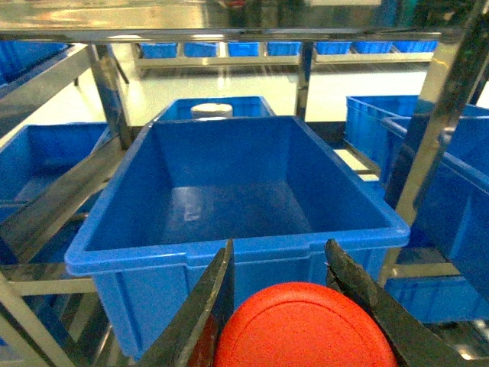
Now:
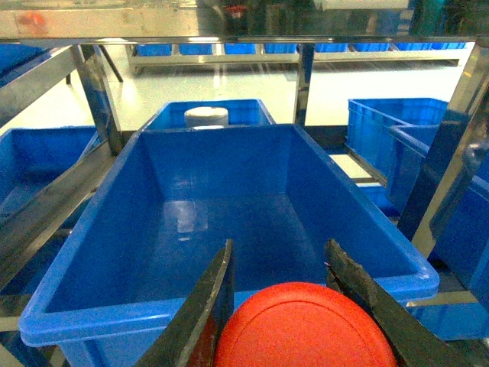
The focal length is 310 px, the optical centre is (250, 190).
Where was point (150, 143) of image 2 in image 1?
[161, 132]
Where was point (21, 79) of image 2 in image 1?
[44, 75]
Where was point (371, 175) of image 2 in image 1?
[368, 167]
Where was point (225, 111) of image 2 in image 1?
[229, 107]
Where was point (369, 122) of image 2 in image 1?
[365, 117]
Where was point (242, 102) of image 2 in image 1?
[245, 99]
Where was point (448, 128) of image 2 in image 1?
[423, 109]
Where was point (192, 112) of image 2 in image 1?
[198, 107]
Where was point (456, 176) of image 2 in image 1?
[431, 151]
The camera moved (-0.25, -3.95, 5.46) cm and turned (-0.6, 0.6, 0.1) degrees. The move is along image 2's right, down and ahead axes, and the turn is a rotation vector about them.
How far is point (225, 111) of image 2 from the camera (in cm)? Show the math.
In image 1: (229, 107)
Lens distortion: small
Corrected for the turn = (229, 107) rotated by (0.6, -0.6, -0.1) degrees = (226, 103)
Disparity in y = 103 - 111 = -8 px, too small to triangulate
Depth by eye ~ 101.6 cm
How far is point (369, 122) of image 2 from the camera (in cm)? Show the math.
In image 1: (365, 117)
Lens distortion: small
Corrected for the turn = (365, 117) rotated by (0.6, -0.6, -0.1) degrees = (361, 114)
Disparity in x = 361 - 369 = -8 px, too small to triangulate
Depth by eye ~ 94.3 cm
